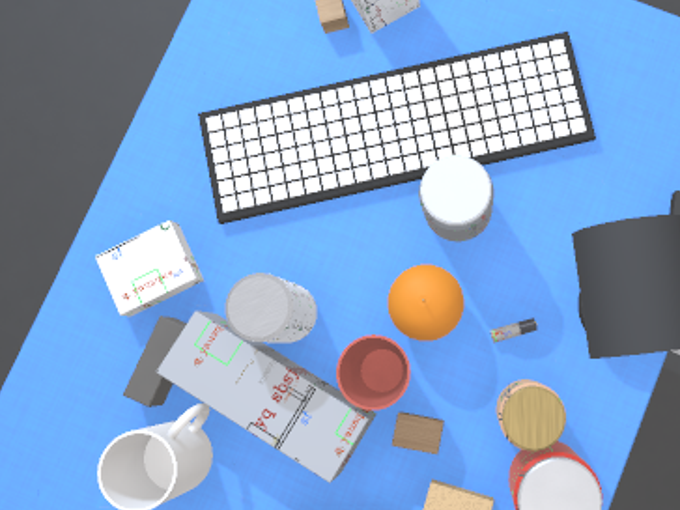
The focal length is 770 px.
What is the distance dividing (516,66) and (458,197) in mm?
202

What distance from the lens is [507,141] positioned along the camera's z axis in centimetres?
84.6

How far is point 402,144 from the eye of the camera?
0.866 meters

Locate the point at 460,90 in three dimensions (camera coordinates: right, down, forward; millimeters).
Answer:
(137, -186, 863)

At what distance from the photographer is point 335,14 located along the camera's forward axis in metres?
0.885

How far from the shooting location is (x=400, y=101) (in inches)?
34.36

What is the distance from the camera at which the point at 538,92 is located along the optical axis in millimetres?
850

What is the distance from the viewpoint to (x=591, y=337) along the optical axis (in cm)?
51.0

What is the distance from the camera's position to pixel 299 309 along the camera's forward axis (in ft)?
2.586

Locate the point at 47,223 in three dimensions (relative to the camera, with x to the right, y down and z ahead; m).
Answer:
(-0.571, -0.065, 1.650)

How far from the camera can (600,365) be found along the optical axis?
0.816 meters

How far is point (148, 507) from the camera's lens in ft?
2.548

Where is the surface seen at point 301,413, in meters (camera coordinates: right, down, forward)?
(-0.036, 0.159, 0.797)
